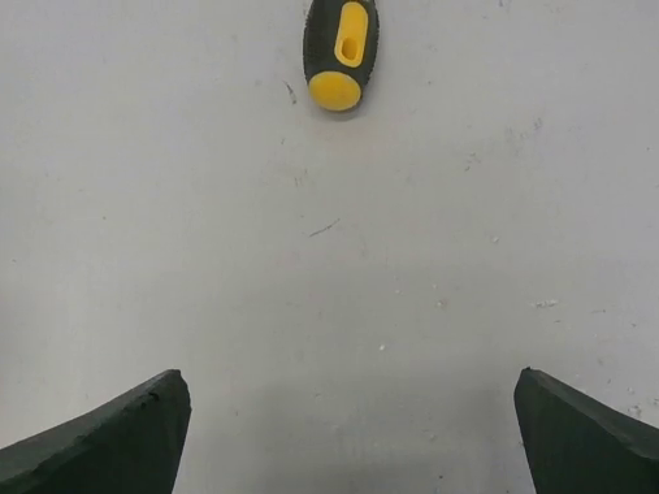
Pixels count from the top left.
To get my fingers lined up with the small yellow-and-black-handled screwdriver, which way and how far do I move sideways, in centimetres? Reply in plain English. Measured left/right from the fingertips, the small yellow-and-black-handled screwdriver sits 0.6 centimeters left.
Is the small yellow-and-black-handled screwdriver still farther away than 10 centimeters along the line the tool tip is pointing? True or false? true
